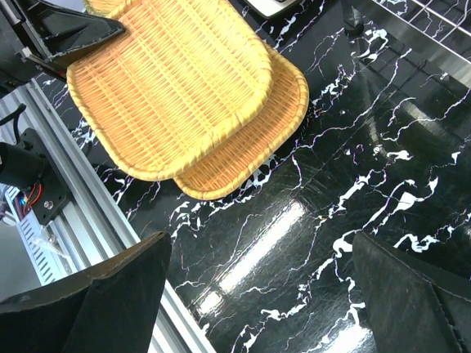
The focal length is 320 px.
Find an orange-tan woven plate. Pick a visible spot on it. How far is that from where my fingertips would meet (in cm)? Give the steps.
Where the fingertips would meet: at (261, 239), depth ≈ 14.9 cm
Orange-tan woven plate: at (177, 84), depth ≈ 38.0 cm
Ahead = object depth − fingertip depth = 38.0 − 14.9 = 23.1 cm
Right of the fingertips ≈ -10.3 cm
Down from the fingertips ≈ -15.5 cm
Distance = √(ahead² + right² + down²) = √(23.1² + (-10.3)² + (-15.5)²) = 29.7 cm
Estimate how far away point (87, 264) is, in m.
0.45
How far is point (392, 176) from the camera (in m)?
0.32
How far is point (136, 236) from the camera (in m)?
0.43
